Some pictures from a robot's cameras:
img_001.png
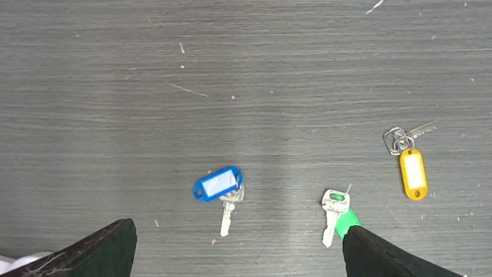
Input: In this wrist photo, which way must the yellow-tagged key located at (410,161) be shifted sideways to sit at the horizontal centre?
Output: Left
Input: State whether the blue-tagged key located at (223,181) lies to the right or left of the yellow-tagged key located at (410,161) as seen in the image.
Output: Left
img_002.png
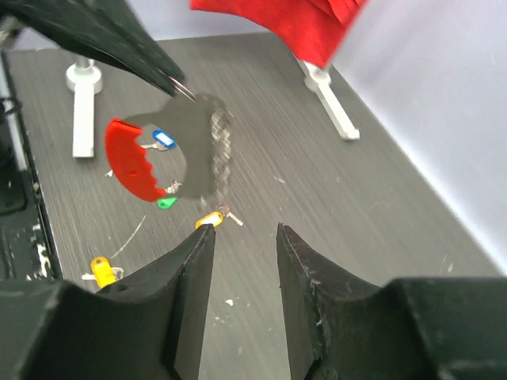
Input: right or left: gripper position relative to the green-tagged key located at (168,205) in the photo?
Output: Right
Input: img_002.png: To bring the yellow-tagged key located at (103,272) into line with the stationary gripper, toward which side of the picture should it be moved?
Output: Right
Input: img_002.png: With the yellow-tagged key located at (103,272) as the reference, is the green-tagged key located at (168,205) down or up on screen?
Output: Up
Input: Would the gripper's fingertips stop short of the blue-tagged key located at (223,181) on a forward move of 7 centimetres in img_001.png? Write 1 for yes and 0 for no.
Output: 1
